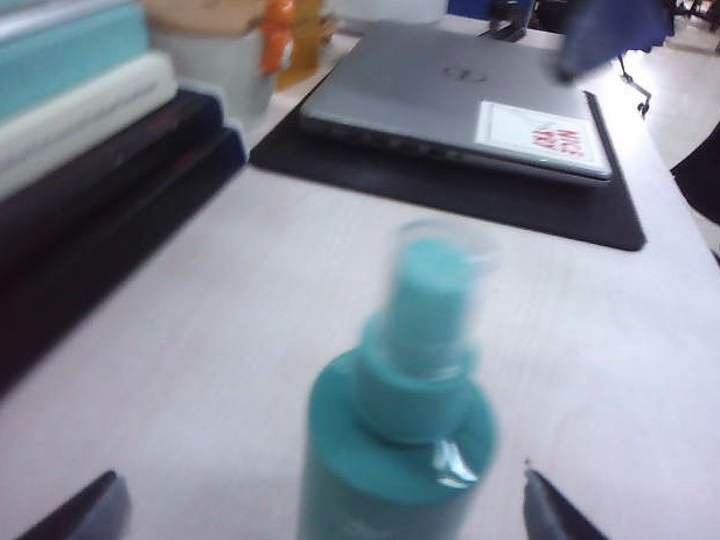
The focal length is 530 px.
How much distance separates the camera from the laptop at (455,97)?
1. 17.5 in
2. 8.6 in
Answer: 1
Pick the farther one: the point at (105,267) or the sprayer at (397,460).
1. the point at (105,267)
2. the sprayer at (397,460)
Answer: 1
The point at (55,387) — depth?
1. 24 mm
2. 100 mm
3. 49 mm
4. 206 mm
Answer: 4
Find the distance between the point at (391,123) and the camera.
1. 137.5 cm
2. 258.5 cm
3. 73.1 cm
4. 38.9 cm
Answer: 4
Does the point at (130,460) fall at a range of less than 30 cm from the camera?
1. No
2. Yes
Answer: 2
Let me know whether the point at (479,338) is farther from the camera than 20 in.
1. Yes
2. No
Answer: 2
